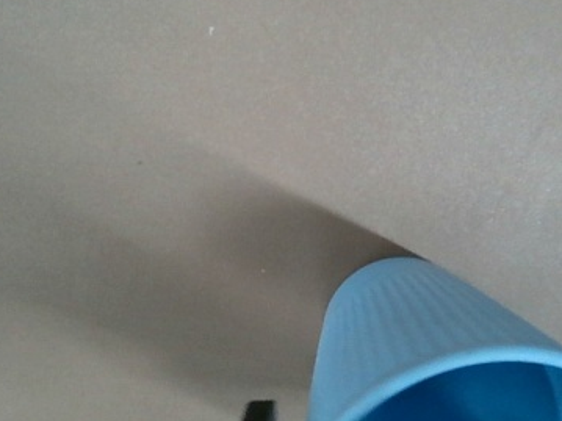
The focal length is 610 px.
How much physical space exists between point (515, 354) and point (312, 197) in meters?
0.096

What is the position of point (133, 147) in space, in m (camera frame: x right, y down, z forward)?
(-0.047, -0.020, 0.200)

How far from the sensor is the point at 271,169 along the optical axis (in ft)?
0.667

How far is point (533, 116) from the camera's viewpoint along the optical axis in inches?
7.99

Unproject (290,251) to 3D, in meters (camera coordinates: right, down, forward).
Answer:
(0.004, 0.014, 0.210)

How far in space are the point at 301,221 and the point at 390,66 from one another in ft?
0.194

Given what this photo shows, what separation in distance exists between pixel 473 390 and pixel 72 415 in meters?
0.143

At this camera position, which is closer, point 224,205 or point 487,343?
point 487,343

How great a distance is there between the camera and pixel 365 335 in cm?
15.3

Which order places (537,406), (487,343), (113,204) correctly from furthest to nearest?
(113,204) → (537,406) → (487,343)

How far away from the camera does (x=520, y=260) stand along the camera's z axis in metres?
0.214

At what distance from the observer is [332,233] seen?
209 millimetres

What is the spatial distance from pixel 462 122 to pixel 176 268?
109mm

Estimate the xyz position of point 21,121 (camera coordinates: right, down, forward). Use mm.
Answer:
(-80, -28, 197)

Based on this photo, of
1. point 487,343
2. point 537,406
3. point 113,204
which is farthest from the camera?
point 113,204

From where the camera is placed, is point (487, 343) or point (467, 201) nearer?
point (487, 343)

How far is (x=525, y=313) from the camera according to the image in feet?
0.720

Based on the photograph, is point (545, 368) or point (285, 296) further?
point (285, 296)

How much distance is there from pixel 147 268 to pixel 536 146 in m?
0.140

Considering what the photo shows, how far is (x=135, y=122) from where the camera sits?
198mm

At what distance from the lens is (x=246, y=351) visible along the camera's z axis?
8.56 inches

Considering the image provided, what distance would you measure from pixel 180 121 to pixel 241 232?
0.136ft

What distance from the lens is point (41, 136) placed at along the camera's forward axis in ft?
0.649
